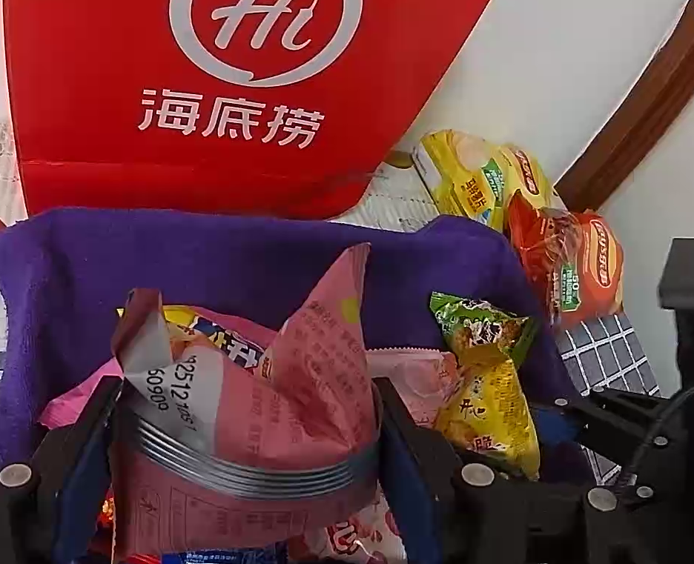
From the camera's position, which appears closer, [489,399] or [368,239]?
[489,399]

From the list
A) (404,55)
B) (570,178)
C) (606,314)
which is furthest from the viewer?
(570,178)

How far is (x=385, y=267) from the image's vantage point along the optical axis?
1.004 ft

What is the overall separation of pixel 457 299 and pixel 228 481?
0.866 ft

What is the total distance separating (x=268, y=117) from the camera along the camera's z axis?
8.72 inches

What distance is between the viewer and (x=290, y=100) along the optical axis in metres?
0.215

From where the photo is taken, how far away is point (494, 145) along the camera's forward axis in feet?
1.362

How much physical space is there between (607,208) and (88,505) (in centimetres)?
74.1

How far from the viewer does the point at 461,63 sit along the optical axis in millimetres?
391

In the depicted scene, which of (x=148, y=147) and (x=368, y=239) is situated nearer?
(x=148, y=147)

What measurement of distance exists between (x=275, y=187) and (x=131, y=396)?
0.202 m

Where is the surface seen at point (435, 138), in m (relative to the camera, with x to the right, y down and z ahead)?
(0.086, -0.130, 0.403)

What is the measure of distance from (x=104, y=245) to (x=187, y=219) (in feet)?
0.156

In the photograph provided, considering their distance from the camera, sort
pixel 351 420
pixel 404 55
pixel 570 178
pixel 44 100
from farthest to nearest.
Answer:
pixel 570 178
pixel 404 55
pixel 44 100
pixel 351 420

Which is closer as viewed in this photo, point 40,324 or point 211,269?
point 40,324

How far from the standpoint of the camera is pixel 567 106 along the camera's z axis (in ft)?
1.653

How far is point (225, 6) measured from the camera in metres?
0.158

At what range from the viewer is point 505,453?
0.192 m

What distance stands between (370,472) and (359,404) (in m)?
0.017

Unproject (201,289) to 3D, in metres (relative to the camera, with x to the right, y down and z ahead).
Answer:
(-0.080, 0.004, 0.242)

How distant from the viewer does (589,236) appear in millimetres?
388

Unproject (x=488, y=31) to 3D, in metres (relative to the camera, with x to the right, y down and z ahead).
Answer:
(0.145, -0.227, 0.366)
